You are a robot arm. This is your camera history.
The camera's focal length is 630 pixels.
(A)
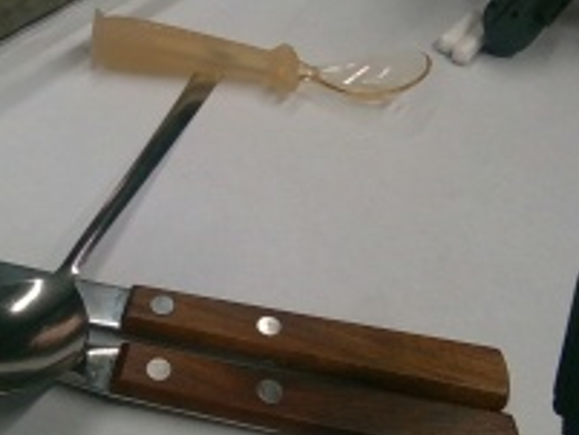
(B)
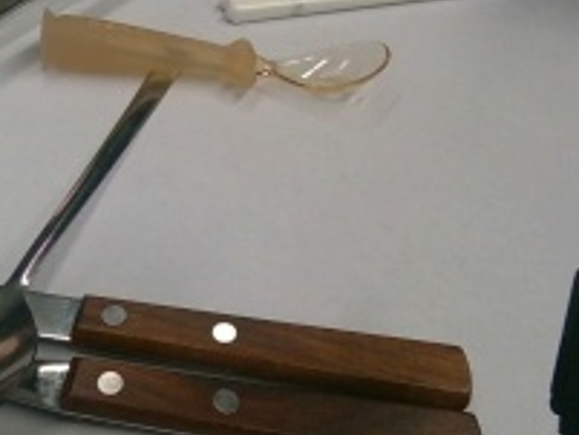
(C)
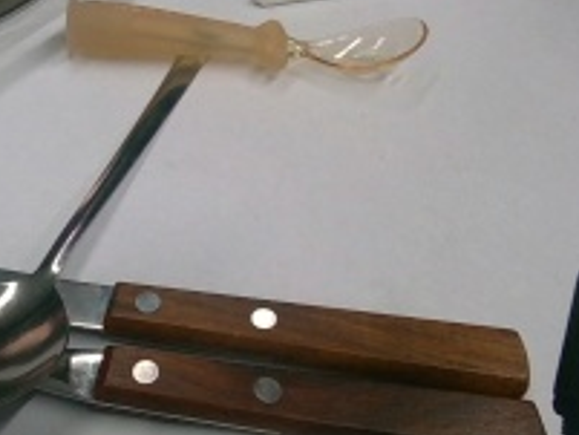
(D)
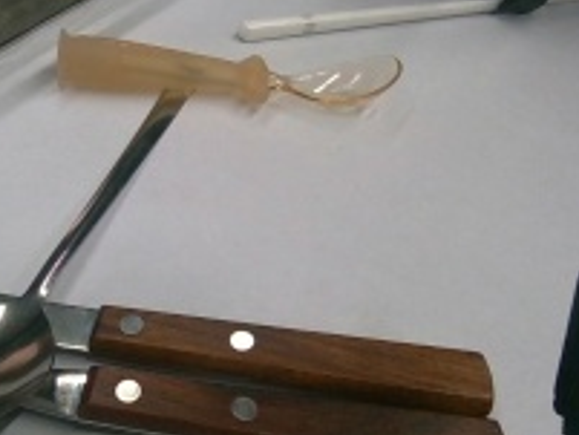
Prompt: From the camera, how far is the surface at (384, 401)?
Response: ~15.1 cm

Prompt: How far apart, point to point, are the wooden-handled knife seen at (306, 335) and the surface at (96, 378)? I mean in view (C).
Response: ~4.8 cm

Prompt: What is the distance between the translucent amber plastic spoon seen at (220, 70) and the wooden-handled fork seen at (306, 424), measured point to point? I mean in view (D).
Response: ~14.5 cm

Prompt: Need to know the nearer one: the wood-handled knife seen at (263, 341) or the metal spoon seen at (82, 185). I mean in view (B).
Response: the wood-handled knife

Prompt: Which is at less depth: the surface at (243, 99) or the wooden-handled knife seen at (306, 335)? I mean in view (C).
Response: the wooden-handled knife seen at (306, 335)

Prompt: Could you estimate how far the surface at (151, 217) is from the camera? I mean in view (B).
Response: ~18.8 cm

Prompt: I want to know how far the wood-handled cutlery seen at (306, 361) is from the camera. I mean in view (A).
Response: ~15.5 cm

